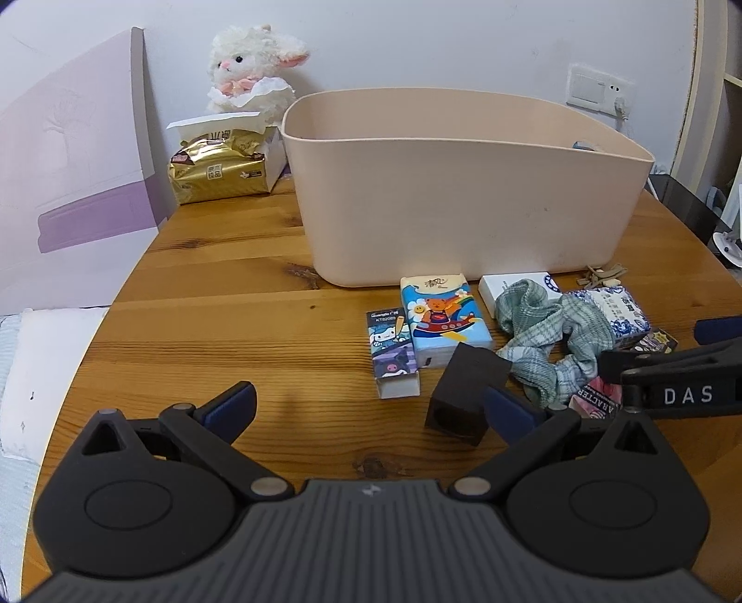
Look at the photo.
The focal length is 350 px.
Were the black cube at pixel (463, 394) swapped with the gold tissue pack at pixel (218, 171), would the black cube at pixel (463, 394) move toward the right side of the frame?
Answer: No
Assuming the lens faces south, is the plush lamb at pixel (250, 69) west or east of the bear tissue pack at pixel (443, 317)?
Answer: East
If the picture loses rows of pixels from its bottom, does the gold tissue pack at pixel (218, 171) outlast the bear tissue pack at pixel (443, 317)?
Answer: Yes
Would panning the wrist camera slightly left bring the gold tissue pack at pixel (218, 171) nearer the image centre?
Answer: Yes
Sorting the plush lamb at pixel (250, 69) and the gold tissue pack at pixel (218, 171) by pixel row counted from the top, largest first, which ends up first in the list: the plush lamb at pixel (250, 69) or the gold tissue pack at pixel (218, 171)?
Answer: The gold tissue pack
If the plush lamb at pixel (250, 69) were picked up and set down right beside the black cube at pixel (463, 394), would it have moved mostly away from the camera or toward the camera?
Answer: Toward the camera
